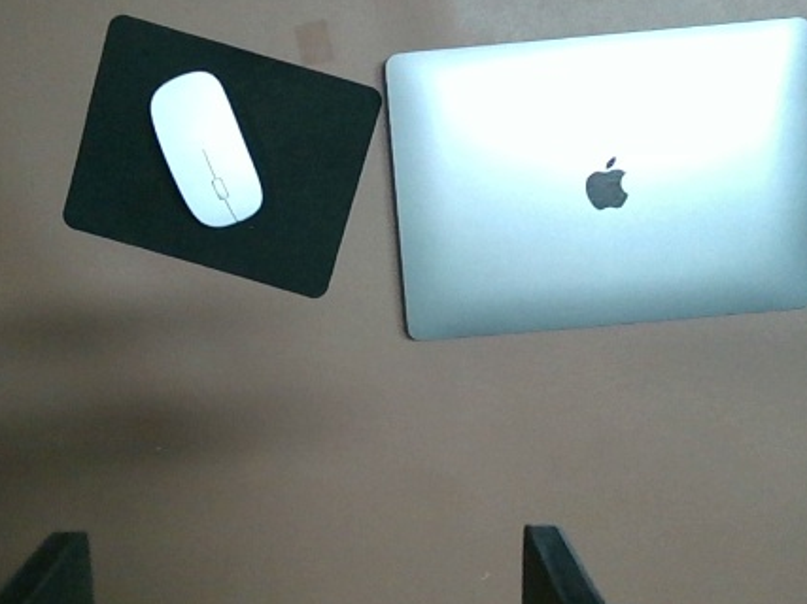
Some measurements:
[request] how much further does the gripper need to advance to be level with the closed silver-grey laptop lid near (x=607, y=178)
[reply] The axial distance from the jaws to the closed silver-grey laptop lid near (x=607, y=178) is 0.376 meters.
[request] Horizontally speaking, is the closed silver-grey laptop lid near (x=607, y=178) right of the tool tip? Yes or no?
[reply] yes
